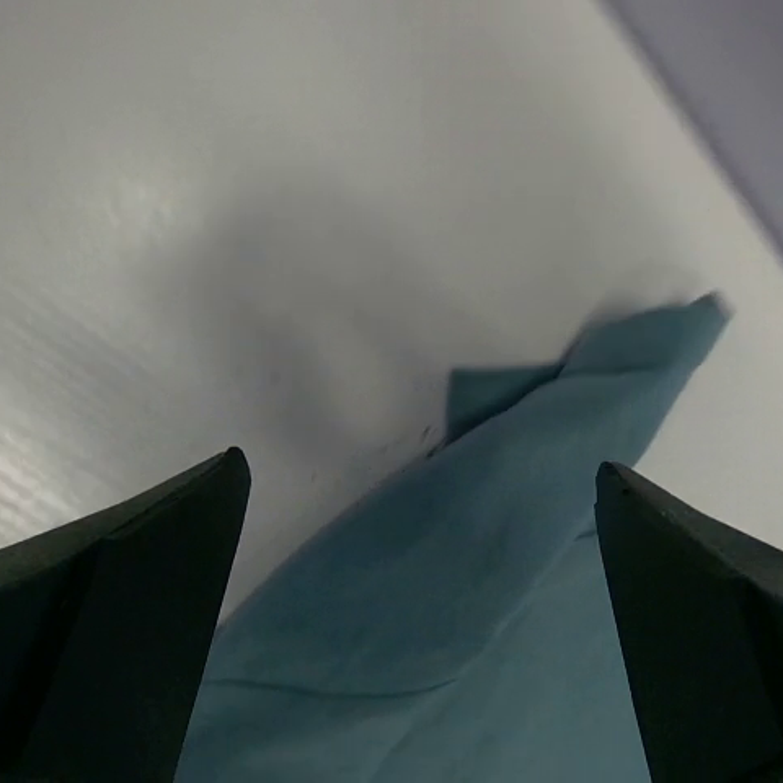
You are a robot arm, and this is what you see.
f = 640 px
Input: how much further forward from the jaw tips to the cloth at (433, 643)
Measure in inches.
Output: The cloth: 0.5 inches.
